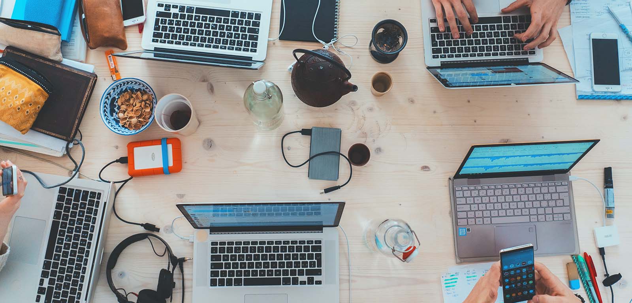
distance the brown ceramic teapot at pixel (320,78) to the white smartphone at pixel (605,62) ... 72.9 centimeters
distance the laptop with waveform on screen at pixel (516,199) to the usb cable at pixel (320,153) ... 46.6 centimeters
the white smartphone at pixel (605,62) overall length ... 14.3 centimeters
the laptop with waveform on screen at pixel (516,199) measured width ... 28.5 centimeters
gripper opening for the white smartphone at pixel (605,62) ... 6.8 centimeters
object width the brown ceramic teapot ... 13.7 centimeters
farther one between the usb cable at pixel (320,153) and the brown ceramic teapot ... The usb cable
